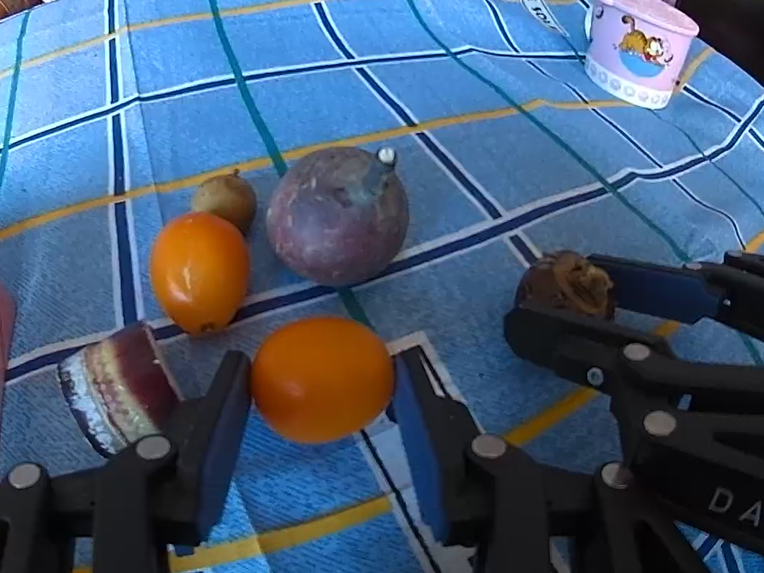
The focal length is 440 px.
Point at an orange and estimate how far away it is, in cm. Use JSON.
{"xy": [323, 372], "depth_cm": 10.7}
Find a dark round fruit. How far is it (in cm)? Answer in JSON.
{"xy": [339, 210], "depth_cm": 13.3}
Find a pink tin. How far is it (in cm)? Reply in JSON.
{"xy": [640, 40], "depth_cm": 24.3}
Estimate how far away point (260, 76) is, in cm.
25.5
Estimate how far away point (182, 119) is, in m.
0.228
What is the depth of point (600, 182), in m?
0.199
